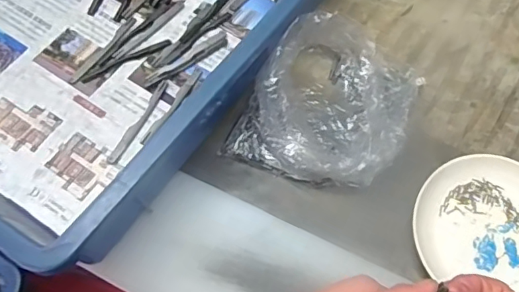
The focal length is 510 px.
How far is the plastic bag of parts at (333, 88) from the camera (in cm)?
41.7
